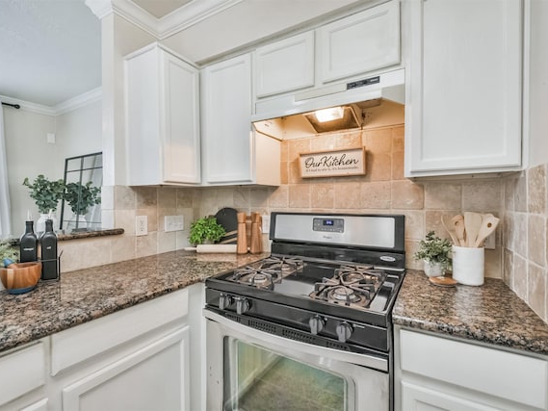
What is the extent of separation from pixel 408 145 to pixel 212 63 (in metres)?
1.39

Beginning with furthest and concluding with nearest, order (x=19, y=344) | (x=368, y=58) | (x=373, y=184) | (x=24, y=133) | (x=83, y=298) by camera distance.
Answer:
(x=24, y=133) > (x=373, y=184) > (x=368, y=58) > (x=83, y=298) > (x=19, y=344)

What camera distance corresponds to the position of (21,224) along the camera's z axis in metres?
3.57

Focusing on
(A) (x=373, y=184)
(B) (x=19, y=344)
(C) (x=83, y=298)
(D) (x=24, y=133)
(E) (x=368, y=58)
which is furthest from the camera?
(D) (x=24, y=133)

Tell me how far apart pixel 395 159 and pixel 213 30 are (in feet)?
4.20

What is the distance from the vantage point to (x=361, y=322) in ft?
2.90

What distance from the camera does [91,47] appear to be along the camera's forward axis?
86.6 inches

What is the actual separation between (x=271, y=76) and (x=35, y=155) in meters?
3.89

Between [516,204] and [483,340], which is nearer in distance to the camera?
[483,340]

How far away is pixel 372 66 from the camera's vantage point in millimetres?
1213

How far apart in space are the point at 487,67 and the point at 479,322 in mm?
885

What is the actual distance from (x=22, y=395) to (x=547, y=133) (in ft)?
5.47

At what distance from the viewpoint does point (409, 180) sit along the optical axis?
1403 millimetres

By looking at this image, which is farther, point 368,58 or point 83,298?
point 368,58

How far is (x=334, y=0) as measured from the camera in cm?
129

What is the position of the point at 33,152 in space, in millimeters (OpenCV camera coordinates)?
(-3274, -720, 3629)

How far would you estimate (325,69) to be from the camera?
133 centimetres

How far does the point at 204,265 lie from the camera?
151 cm

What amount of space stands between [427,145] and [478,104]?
0.21 meters

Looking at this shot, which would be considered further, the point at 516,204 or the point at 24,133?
the point at 24,133

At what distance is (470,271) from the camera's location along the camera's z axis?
1.13 metres

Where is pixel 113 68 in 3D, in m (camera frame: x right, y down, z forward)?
(-0.94, -0.80, 1.56)

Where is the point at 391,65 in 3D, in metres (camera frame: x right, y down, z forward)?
(0.51, -0.61, 1.18)
